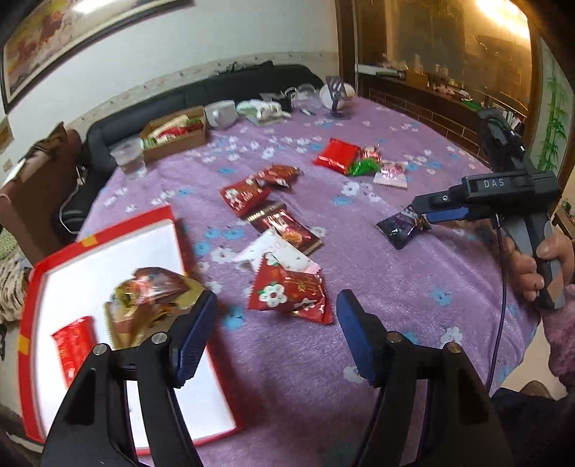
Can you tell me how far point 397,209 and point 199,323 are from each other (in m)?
0.27

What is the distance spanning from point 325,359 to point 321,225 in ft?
0.49

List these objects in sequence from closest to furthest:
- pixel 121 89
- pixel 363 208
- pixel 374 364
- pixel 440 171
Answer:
1. pixel 374 364
2. pixel 363 208
3. pixel 440 171
4. pixel 121 89

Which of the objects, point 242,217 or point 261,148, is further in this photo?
point 261,148

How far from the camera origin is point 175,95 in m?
1.18

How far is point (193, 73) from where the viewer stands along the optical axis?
1.26 meters

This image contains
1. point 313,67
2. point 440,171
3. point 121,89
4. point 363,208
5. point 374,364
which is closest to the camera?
point 374,364

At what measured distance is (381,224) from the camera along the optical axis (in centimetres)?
24.5

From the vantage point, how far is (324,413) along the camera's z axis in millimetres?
115

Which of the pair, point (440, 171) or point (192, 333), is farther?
point (440, 171)

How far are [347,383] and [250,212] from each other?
220 mm

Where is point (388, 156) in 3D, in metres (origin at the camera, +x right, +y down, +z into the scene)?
(0.214, -0.151, 0.367)

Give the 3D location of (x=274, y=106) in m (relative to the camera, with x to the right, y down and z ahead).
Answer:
(-0.007, -0.354, 0.537)

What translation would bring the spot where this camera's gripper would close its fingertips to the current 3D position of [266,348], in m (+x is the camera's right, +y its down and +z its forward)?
(-0.008, 0.054, 0.027)

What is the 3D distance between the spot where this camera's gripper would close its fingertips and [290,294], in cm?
2.9

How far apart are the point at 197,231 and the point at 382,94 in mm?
1469

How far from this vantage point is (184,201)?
31.0 centimetres

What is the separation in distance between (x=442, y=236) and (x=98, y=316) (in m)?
0.41

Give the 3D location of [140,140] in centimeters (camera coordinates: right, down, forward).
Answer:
(-29.4, -20.4, 38.1)

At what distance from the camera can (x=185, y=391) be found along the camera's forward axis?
0.13 meters

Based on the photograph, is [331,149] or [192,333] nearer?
[192,333]

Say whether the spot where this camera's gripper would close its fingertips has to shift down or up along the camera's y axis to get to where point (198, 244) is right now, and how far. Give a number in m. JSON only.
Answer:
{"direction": "up", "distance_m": 0.024}

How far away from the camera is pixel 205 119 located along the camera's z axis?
0.51 metres

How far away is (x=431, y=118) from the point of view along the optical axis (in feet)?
2.73

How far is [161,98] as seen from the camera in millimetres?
1165

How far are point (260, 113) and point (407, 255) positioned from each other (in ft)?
1.62

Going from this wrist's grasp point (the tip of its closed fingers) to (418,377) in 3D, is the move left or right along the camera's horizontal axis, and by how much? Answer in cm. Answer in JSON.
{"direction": "right", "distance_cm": 5.3}
